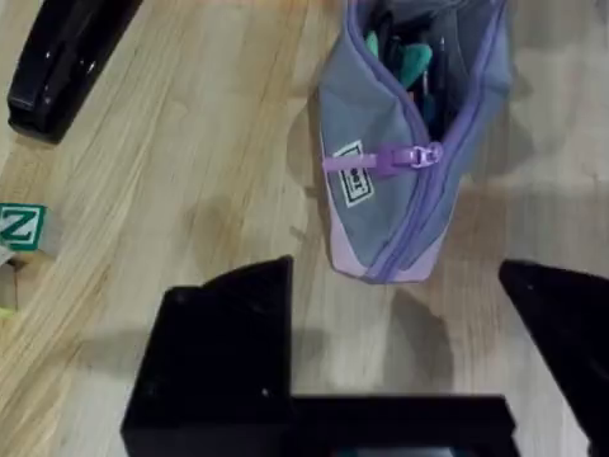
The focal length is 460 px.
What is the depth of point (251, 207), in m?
0.334
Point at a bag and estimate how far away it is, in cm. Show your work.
Location: (379, 191)
Endpoints: (319, 141), (478, 141)
Apparent size = 478 − 319 = 159 px
True size ≈ 10.2 cm
Distance = focal length × true size / apparent size = 460 × 10.2 / 159 = 29.5 cm
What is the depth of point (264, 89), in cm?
36.5
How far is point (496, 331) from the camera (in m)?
0.327
